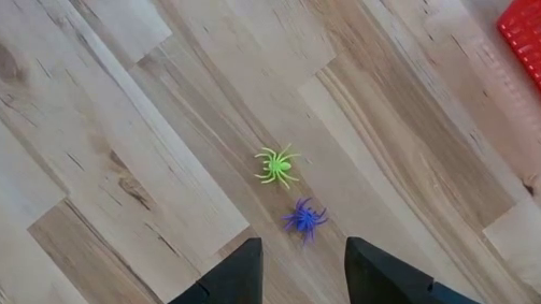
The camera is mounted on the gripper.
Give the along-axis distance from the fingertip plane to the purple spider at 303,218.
~14.0 centimeters.
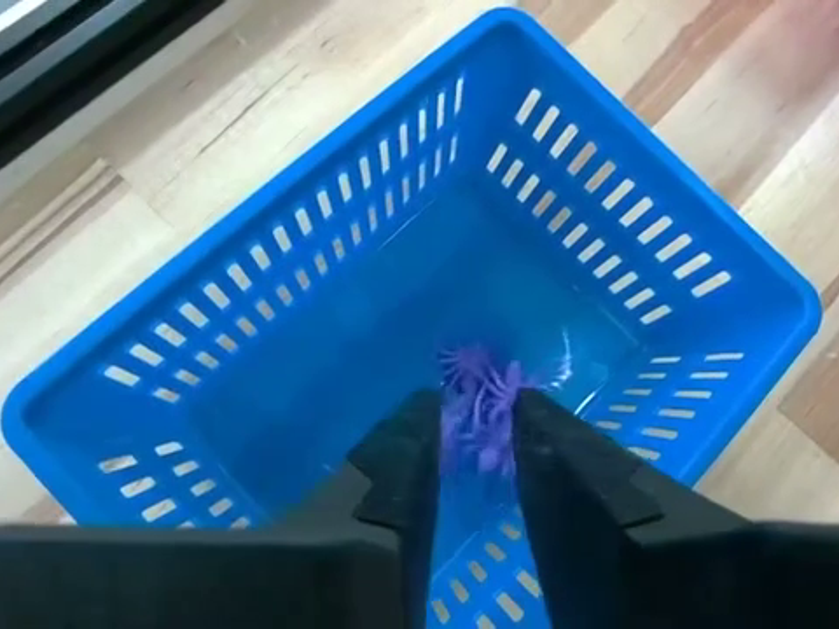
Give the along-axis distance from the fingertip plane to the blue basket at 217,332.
~4.2 centimeters.
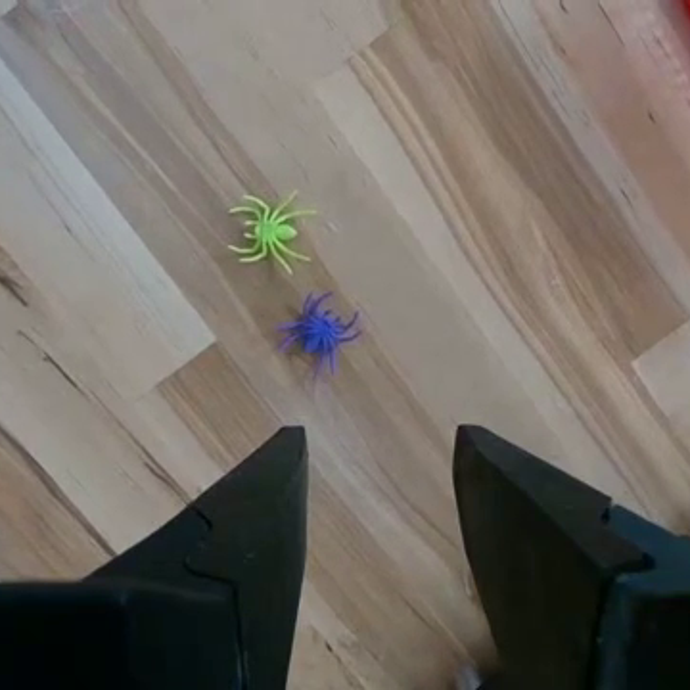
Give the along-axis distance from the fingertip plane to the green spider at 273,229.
~15.2 centimeters.
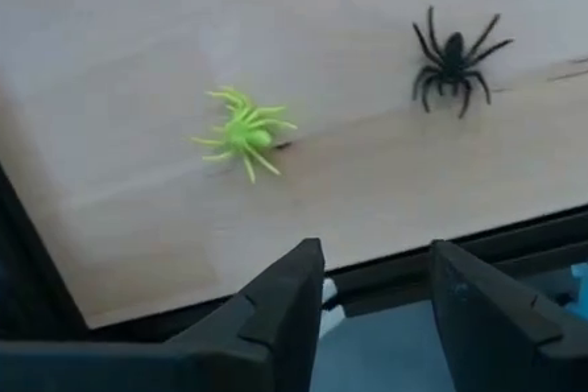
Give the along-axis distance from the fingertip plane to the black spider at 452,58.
~5.2 centimeters.
